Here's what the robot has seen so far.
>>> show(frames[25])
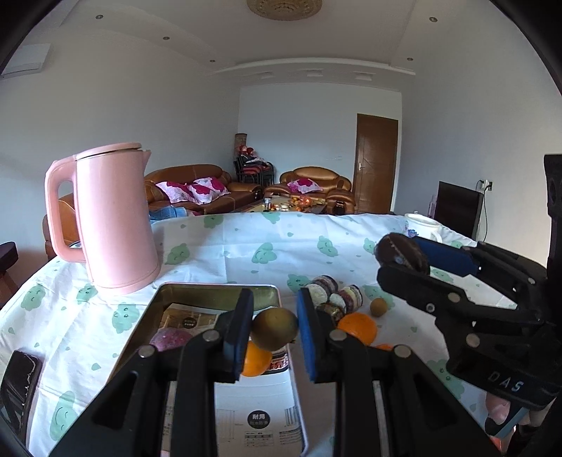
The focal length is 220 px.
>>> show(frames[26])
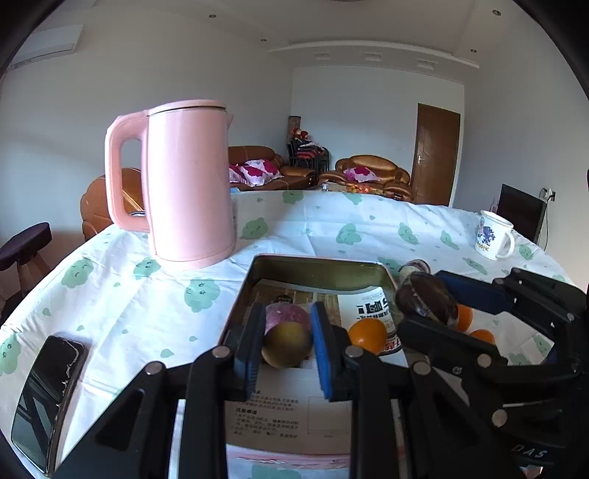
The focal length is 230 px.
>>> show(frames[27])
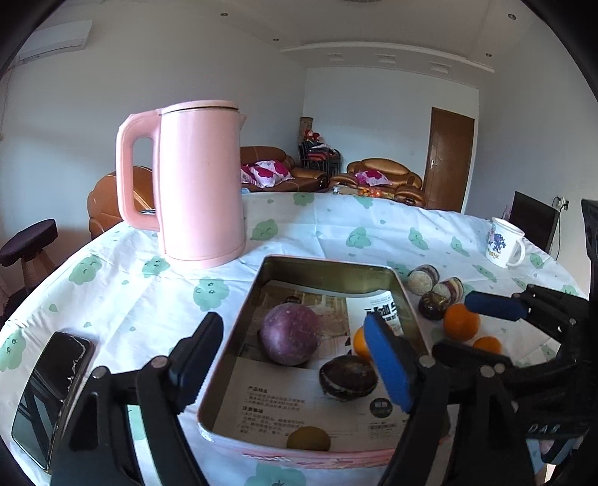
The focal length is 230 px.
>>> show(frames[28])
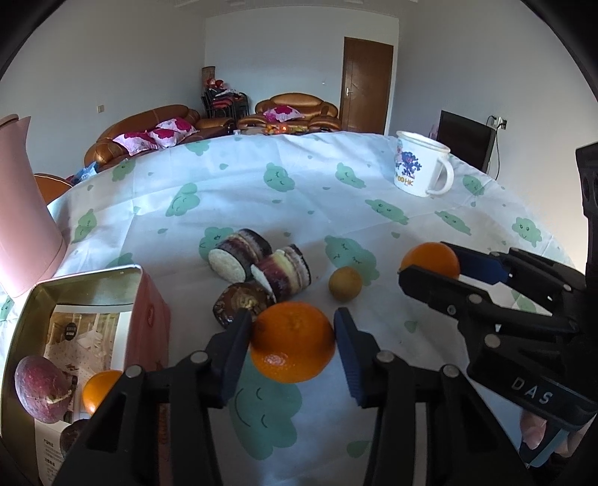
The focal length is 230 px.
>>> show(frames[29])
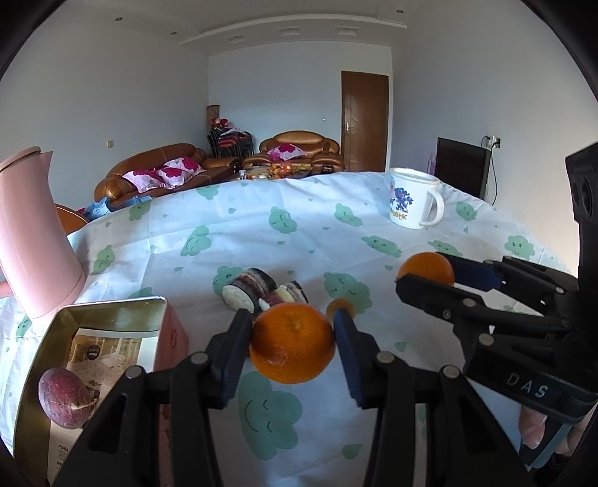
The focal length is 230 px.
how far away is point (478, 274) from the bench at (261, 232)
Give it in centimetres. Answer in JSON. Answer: {"estimate_cm": 30}
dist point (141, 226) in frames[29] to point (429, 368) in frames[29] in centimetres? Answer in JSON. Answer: {"estimate_cm": 43}
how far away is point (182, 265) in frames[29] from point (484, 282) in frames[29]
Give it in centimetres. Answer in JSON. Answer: {"estimate_cm": 33}
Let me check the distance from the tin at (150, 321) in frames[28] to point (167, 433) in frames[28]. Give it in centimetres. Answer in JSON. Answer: {"estimate_cm": 7}
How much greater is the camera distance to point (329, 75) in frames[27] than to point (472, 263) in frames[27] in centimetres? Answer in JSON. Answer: {"estimate_cm": 316}
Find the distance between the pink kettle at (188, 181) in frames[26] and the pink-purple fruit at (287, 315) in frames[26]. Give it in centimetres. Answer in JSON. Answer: {"estimate_cm": 21}
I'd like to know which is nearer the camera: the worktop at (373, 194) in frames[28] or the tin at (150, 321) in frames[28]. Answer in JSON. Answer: {"estimate": "tin"}
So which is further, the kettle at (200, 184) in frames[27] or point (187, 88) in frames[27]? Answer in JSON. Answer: {"estimate": "point (187, 88) in frames[27]"}
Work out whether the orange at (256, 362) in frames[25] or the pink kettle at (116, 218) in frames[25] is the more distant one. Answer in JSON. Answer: {"estimate": "pink kettle"}
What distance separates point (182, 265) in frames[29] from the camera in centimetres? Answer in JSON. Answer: {"estimate_cm": 29}
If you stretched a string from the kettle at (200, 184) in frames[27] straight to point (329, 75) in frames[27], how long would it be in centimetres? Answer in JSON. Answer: {"estimate_cm": 493}
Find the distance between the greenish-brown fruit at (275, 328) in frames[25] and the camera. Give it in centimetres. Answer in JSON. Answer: {"estimate_cm": 10}
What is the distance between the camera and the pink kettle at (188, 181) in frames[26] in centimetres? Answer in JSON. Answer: {"estimate_cm": 25}
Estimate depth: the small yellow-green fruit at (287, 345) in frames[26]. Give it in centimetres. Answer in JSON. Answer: {"estimate_cm": 10}
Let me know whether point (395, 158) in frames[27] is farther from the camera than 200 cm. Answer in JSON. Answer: {"estimate": true}
